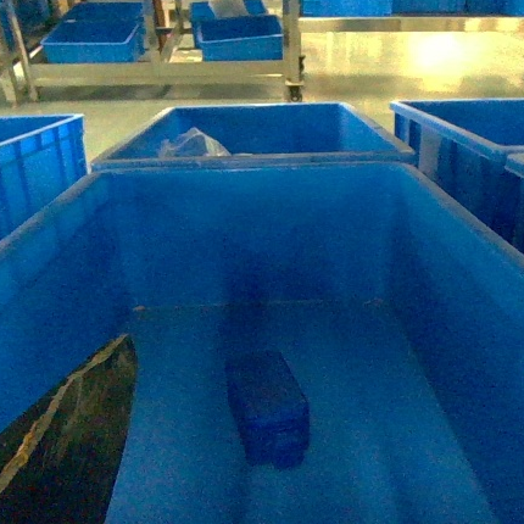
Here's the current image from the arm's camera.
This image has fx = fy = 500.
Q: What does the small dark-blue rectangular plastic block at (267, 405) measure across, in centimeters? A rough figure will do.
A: 5 centimeters
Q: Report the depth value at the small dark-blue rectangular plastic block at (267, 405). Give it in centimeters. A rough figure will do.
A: It's roughly 34 centimeters from the lens.
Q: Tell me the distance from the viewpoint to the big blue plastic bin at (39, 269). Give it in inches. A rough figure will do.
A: 13 inches, roughly.
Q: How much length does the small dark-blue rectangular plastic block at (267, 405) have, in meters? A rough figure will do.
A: I make the small dark-blue rectangular plastic block at (267, 405) about 0.09 meters.
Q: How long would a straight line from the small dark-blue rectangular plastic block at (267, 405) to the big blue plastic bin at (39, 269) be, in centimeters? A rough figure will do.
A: That's roughly 18 centimeters.
